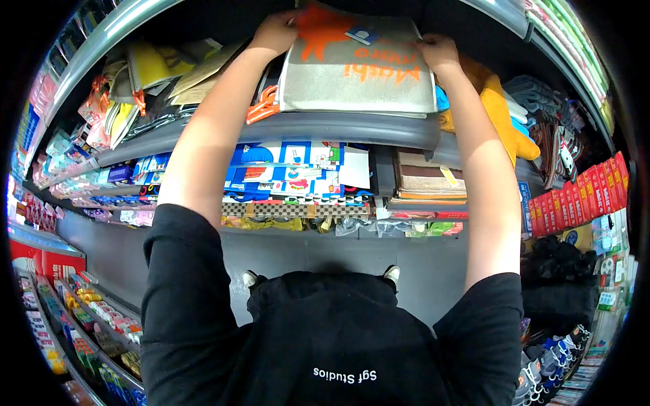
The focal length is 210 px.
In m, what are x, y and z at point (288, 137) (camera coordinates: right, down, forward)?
(-0.083, -0.157, 0.432)

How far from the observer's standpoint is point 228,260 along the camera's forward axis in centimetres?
126.7

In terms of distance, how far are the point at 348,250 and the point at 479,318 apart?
3.537ft

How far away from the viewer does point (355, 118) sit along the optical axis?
0.369 metres

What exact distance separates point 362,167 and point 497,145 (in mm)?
367

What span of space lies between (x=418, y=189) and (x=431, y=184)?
0.162ft

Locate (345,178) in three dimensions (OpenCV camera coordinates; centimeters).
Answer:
(4.7, -7.5, 51.2)

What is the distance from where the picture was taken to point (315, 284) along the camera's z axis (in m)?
0.449

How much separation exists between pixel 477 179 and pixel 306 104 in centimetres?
26.1

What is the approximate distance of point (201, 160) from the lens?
18.5 cm

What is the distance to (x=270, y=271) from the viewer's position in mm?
1314

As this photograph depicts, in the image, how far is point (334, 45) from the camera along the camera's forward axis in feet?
0.912

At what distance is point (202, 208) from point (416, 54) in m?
0.402

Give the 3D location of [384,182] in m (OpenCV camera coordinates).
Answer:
(0.235, -0.107, 0.809)

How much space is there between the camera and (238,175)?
1.720 ft

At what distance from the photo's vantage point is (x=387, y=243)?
122.2cm

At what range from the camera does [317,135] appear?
43.4 cm
